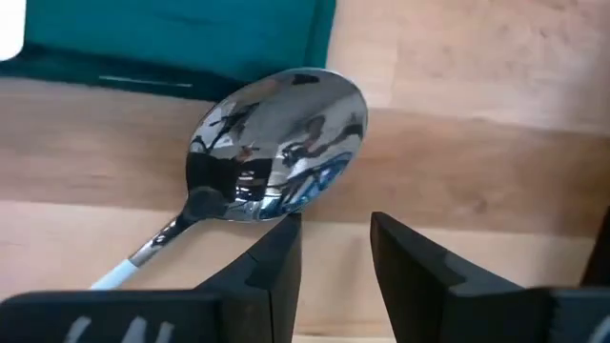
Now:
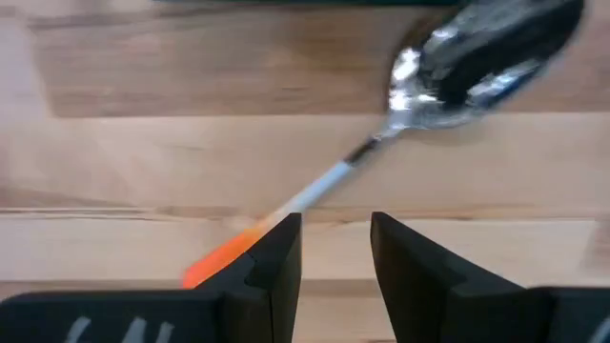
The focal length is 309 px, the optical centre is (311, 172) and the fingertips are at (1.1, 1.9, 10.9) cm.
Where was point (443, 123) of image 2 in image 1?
[248, 217]
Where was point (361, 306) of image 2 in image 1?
out of view
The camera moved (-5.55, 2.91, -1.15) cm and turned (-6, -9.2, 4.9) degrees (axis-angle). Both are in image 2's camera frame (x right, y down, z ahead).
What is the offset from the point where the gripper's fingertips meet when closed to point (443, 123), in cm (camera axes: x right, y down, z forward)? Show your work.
Same point in image 1: (248, 217)
Lens distortion: small
Corrected for the turn = (248, 217) rotated by (6, 9.2, -4.9) degrees = (301, 187)
Disparity in x = 301 - 443 = -142 px
Pixels from centre = 301 - 311 = -10 px
Depth = (focal length · move right - pixels from centre · move ahead) / disparity = (309 · (-5.55) - (-10) · (-1.15)) / (-142) = (-1714.95 - 11.5) / (-142) = -1726.45 / (-142) = 12.2 cm
Right of the camera = (x - centre x) · depth / focal length = (443 - 311) · 12.2 / 309 = 5.2 cm
Down from the camera = (y - centre y) · depth / focal length = (123 - 172) · 12.2 / 309 = -1.9 cm
From the fingertips = (right, down, depth) - fingertips = (5.2, -1.9, 12.2) - (1.1, 1.9, 10.9) = (4.1, -3.8, 1.3) cm
If I closed now, would that point be between the fingertips? no
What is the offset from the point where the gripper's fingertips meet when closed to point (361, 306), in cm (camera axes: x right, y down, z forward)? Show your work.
Same point in image 1: out of view, so can't triangulate
Depth ≈ 16.9 cm
Right of the camera = (x - centre x) · depth / focal length = (361 - 311) · 16.9 / 309 = 2.7 cm
Down from the camera = (y - centre y) · depth / focal length = (306 - 172) · 16.9 / 309 = 7.3 cm
From the fingertips = (right, down, depth) - fingertips = (2.7, 7.3, 16.9) - (1.1, 1.9, 10.9) = (1.6, 5.4, 6.0) cm
If I closed now, would that point be between the fingertips? no
